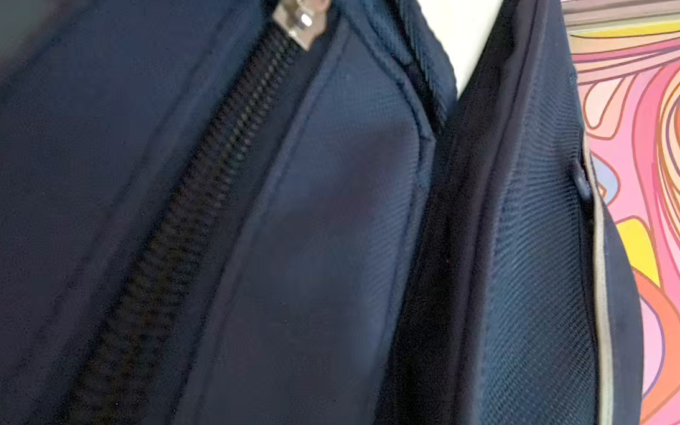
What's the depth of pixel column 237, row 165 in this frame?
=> Somewhere near 74 millimeters.
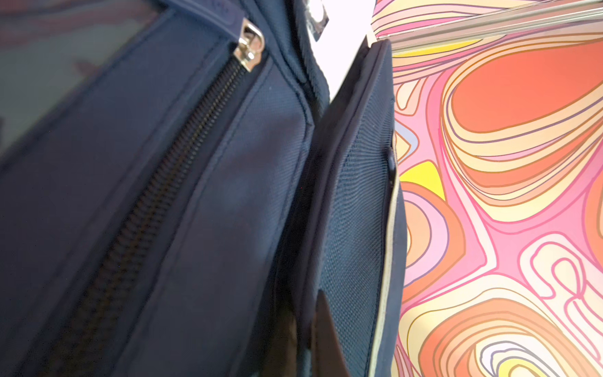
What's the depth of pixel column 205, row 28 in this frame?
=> Somewhere near 67 millimeters.
